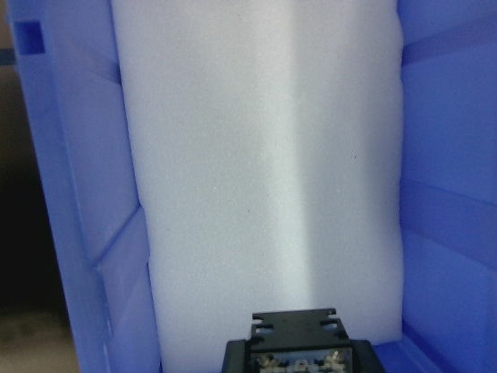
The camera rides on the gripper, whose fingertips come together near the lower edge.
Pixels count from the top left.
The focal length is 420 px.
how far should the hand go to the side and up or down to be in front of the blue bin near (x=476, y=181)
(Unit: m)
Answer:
right 0.093 meters / up 0.069 meters
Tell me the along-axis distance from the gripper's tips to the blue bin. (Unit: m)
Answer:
0.056 meters
